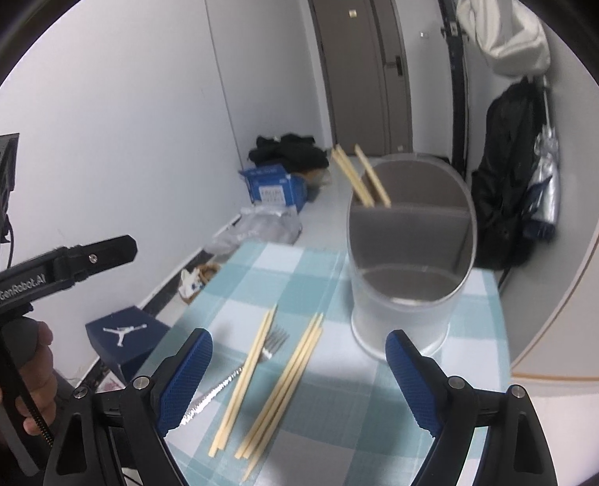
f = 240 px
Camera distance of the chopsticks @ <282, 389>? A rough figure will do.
Approximately 21 cm.
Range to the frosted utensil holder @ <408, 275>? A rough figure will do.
Approximately 18 cm.
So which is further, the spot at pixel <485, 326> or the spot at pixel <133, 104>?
The spot at pixel <133, 104>.
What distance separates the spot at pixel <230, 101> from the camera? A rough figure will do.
Approximately 117 cm.
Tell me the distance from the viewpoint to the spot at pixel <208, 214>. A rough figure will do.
Approximately 117 cm.
